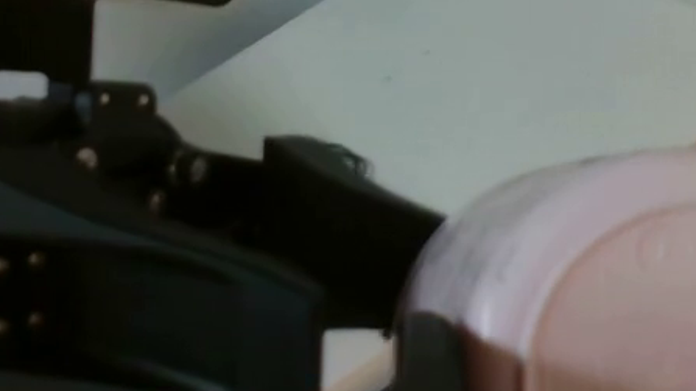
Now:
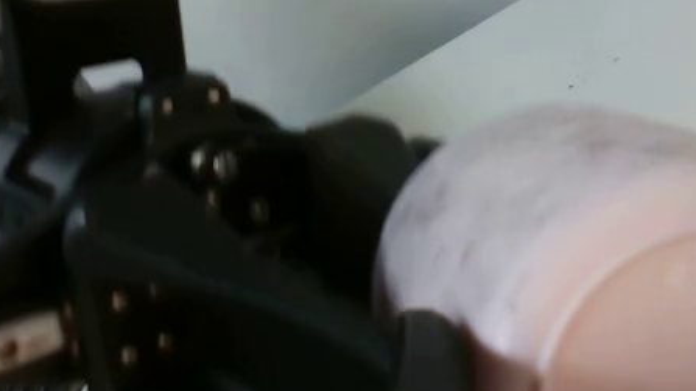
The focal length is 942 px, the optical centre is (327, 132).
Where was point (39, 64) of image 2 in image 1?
moved
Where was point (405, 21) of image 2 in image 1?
[220, 21]
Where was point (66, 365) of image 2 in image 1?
moved
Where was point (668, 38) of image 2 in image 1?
[470, 34]
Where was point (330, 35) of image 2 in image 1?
[145, 36]
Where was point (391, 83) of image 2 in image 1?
[209, 83]
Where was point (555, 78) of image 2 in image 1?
[369, 75]
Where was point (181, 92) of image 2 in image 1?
moved
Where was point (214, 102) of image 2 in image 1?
moved
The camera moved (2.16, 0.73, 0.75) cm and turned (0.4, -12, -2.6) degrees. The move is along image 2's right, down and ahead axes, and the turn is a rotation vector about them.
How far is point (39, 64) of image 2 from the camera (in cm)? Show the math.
Same point in image 1: it moved, so can't triangulate
Depth by eye ≈ 22.3 cm
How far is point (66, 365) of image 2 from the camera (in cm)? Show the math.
Same point in image 1: it moved, so can't triangulate
Depth by eye ≈ 18.7 cm
